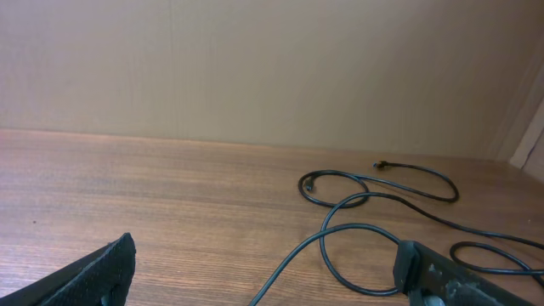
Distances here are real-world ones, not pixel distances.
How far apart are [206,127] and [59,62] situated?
0.336 meters

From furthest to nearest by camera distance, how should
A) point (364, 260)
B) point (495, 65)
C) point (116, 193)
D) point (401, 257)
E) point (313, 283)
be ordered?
point (495, 65), point (116, 193), point (364, 260), point (313, 283), point (401, 257)

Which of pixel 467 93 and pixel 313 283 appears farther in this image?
pixel 467 93

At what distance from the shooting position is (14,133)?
62.1cm

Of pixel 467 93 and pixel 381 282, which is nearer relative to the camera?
pixel 381 282

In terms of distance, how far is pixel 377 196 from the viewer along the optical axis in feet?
1.553

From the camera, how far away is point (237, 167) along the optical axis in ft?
1.777

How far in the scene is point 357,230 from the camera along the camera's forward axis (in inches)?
15.44

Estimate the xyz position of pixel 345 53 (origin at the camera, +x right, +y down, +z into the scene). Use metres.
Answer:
(0.154, -0.200, 0.553)

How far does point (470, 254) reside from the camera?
362mm

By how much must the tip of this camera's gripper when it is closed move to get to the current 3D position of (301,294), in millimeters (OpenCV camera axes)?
(35, 118, 200)

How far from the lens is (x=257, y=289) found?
11.71 inches

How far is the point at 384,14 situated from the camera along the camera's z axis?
0.520 m

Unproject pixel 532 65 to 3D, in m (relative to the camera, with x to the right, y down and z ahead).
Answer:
(0.524, -0.172, 0.544)

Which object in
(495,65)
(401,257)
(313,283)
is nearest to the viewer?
(401,257)

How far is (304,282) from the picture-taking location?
0.308 meters

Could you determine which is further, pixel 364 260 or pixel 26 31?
pixel 26 31

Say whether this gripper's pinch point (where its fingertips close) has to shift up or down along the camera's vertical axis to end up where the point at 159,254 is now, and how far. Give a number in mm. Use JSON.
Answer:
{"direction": "down", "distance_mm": 89}

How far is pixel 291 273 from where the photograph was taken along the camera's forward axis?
0.318 meters

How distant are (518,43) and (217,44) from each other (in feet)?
1.928

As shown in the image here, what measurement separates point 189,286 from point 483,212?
18.24 inches

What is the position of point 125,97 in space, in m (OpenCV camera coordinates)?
(-0.320, -0.122, 0.611)

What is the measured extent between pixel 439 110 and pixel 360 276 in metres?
0.446

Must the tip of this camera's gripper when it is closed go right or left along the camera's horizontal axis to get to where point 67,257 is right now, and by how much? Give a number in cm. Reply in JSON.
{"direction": "left", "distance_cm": 23.5}

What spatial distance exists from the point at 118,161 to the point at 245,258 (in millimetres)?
352

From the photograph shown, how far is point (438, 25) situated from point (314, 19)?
0.236 metres

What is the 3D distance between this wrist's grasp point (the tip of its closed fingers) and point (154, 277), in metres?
0.265
